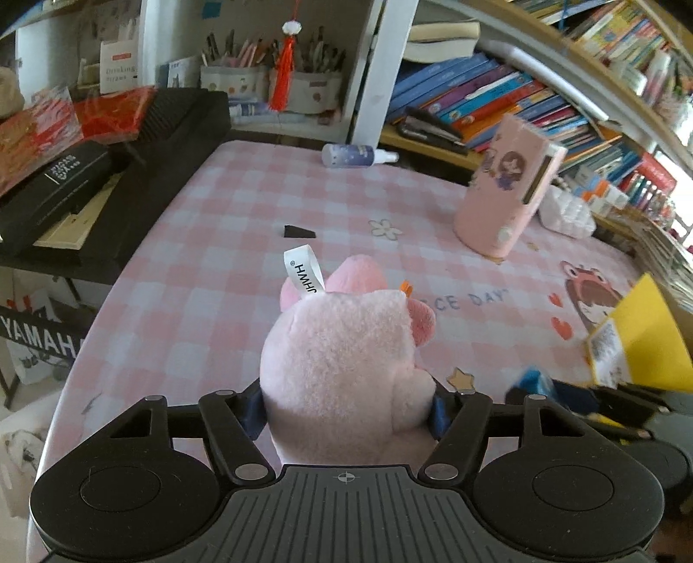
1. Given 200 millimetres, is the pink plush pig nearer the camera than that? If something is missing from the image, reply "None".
Yes
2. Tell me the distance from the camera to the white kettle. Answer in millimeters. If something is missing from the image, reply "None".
None
